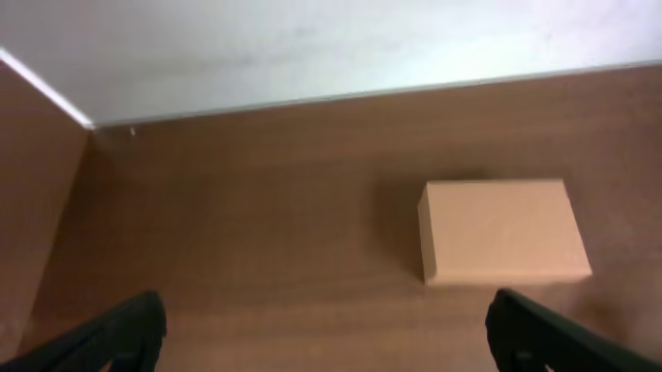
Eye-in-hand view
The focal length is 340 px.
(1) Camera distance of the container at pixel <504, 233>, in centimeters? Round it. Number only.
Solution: 46
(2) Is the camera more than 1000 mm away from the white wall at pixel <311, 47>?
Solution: No.
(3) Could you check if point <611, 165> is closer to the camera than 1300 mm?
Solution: Yes.
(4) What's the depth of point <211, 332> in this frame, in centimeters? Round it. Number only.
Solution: 53
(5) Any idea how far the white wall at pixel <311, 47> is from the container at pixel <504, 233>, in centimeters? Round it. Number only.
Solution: 44
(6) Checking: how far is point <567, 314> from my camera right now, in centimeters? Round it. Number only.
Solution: 50
